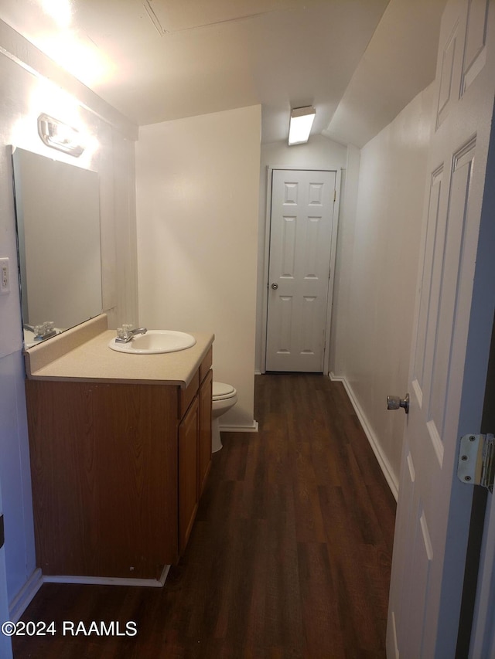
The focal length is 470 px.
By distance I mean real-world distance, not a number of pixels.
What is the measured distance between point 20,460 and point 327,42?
7.24ft

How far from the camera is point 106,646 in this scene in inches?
63.7

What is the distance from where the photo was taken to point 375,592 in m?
1.87

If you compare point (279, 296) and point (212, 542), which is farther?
point (279, 296)

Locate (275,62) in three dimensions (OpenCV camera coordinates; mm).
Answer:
(136, -1288, 2258)

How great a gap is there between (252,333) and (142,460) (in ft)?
5.33

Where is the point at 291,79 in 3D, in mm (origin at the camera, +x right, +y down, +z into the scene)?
(244, -1370, 2564)

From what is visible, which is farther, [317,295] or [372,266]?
[317,295]

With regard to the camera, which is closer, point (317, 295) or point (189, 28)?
point (189, 28)

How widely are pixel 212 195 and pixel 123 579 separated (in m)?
2.27

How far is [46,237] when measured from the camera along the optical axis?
1.93m

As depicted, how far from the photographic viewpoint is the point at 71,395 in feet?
5.86

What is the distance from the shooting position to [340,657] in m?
1.58

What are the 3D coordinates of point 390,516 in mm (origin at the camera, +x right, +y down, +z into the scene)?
(735, 959, 2396)

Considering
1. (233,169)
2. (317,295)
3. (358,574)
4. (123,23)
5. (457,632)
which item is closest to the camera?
(457,632)

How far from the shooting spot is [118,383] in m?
1.76

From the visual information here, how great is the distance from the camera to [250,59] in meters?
2.13

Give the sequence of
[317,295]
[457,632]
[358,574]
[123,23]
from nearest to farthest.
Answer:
1. [457,632]
2. [123,23]
3. [358,574]
4. [317,295]

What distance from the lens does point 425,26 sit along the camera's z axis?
1877 millimetres

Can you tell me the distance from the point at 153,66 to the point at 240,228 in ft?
4.16

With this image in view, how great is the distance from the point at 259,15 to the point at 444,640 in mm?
1927

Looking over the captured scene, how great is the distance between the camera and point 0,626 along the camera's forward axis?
819mm

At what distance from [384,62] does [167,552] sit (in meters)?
2.50
